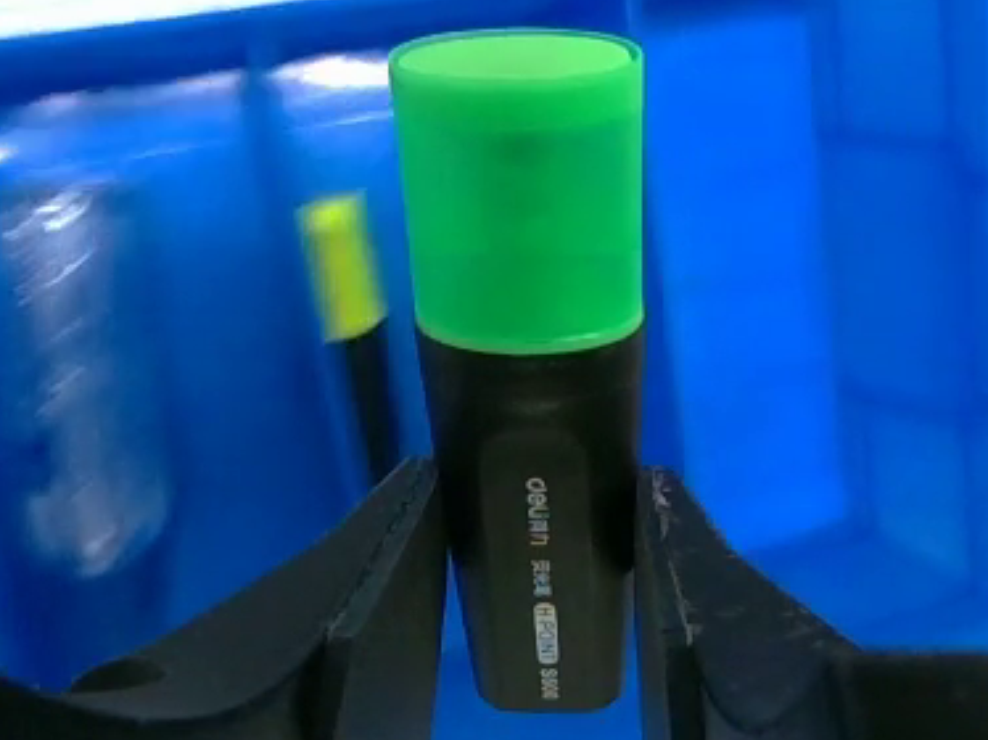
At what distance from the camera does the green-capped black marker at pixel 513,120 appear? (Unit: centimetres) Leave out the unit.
10.2
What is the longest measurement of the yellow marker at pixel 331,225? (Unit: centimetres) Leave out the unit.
3.4
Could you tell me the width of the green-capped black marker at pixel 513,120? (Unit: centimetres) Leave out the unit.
2.6
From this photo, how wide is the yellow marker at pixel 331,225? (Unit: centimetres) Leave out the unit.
1.6
